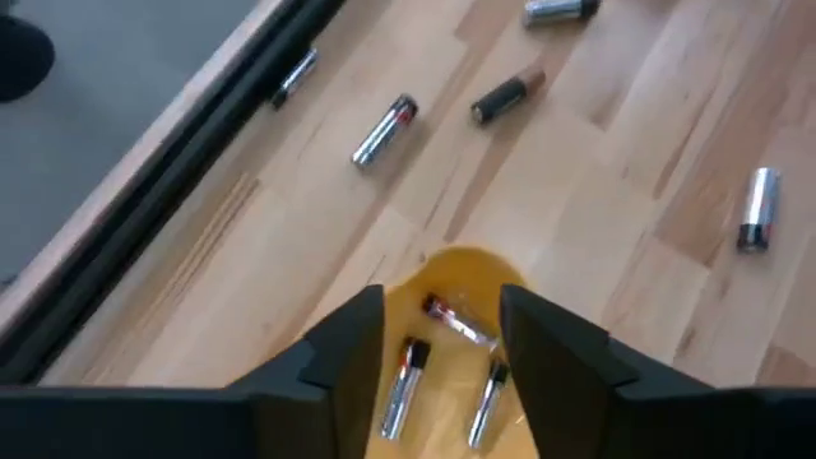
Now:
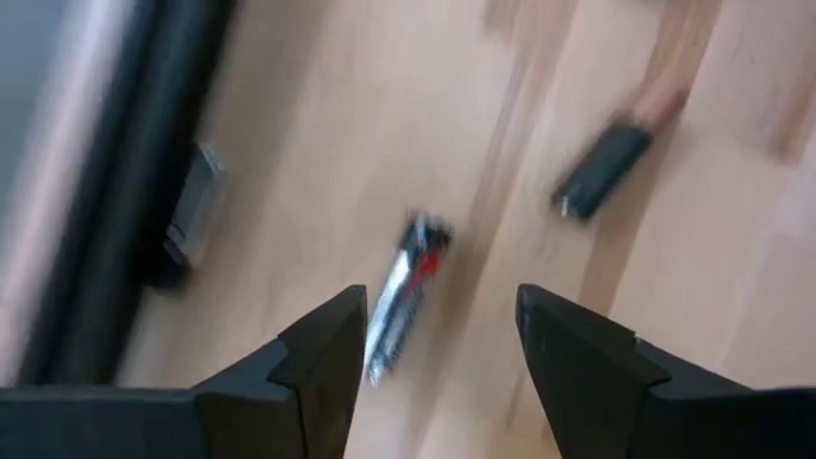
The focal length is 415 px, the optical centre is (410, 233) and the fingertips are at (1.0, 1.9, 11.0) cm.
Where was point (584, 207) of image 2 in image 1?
[486, 113]
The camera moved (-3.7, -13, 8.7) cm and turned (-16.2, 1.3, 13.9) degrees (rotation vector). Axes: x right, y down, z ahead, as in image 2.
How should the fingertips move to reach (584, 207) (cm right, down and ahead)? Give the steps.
Same point in image 1: (486, 113)
Lens distortion: small
Without the rotation = (486, 113) rotated by (16.2, -1.3, -13.9) degrees = (436, -45)
Parallax in y = -45 - 207 = -252 px
Pixels from centre = -45 - 233 = -278 px
Depth = (focal length * move down - pixels from centre * move ahead) / parallax = (415 * (-13) - (-278) * 8.7) / (-252) = (-5395 - (-2418.6)) / (-252) = -2976.4 / (-252) = 11.8 cm
Right of the camera = (x - centre x) * depth / focal length = (584 - 410) * 11.8 / 415 = 4.9 cm
Down from the camera = (y - centre y) * depth / focal length = (207 - 233) * 11.8 / 415 = -0.7 cm
Offset = (right, down, depth) - fingertips = (4.9, -0.7, 11.8) - (1.0, 1.9, 11.0) = (3.9, -2.6, 0.8) cm
Would closing now pinch that exact spot? no
